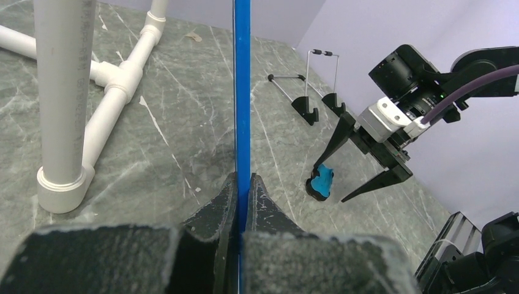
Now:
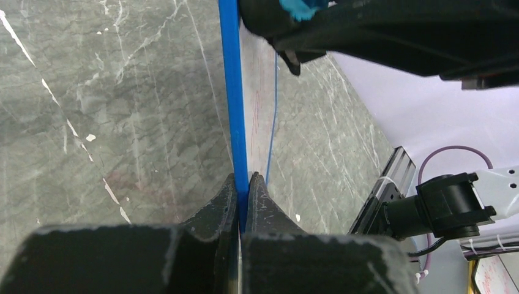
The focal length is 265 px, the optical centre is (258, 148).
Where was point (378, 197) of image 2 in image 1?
[438, 258]
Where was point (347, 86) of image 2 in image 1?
hidden
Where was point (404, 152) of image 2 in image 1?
[464, 217]
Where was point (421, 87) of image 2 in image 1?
[465, 152]
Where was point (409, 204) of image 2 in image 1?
[471, 261]
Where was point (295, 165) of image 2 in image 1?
[346, 220]
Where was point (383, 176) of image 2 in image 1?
[441, 239]
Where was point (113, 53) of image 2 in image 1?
[209, 137]
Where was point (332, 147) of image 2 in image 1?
[380, 207]
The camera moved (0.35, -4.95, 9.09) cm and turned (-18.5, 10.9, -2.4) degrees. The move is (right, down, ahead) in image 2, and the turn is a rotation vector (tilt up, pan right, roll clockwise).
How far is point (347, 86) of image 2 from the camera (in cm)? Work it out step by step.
Match in image 1: hidden, so can't triangulate
Depth ≈ 63.9 cm
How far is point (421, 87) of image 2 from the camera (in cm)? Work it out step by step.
Match in image 1: (465, 152)
Lens distortion: small
Corrected for the turn = (465, 152) rotated by (18.5, -10.9, 2.4) degrees = (401, 76)
Shift in x = 401 − 421 = -20 px
Pixels from centre = 401 − 258 = 143 px
Depth = (focal length × move right − pixels from centre × move ahead) ÷ shift = (265 × 0.35 − 143 × 9.09) ÷ (-20) = (92.75 − 1299.87) ÷ (-20) = -1207.12 ÷ (-20) = 60.4 cm
